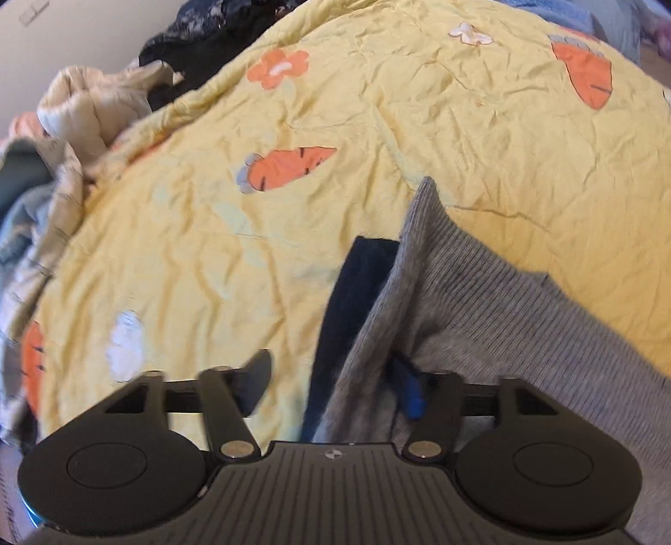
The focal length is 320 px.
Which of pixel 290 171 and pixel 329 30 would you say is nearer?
pixel 290 171

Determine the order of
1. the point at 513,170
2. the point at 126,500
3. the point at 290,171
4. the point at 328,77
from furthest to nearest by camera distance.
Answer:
the point at 328,77 → the point at 290,171 → the point at 513,170 → the point at 126,500

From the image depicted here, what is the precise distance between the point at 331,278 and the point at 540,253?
158 mm

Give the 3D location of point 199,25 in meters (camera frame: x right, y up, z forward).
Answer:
(-0.312, 0.579, 0.524)

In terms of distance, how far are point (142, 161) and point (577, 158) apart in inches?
20.69

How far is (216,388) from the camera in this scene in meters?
0.079

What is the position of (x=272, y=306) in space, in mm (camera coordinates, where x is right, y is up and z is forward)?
(-47, -25, 233)

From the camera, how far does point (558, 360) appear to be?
0.141 meters

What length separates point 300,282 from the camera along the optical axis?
235 mm

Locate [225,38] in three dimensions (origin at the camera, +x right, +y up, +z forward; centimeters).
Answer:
(-19.3, 41.6, 42.6)

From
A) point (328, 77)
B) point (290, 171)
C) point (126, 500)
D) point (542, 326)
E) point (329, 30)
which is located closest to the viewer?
point (126, 500)

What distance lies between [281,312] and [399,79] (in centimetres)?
27.7

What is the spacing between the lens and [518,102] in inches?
10.07

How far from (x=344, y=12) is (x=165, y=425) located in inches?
22.65

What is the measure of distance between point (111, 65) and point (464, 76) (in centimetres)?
184.5

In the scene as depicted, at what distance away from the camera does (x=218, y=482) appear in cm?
4.5

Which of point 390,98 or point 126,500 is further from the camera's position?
point 390,98

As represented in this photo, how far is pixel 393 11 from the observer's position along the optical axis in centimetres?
37.4

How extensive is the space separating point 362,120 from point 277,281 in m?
0.179

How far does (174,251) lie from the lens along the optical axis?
0.927 feet

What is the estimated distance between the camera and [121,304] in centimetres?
27.7

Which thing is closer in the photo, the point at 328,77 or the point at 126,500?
the point at 126,500

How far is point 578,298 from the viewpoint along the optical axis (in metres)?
0.177
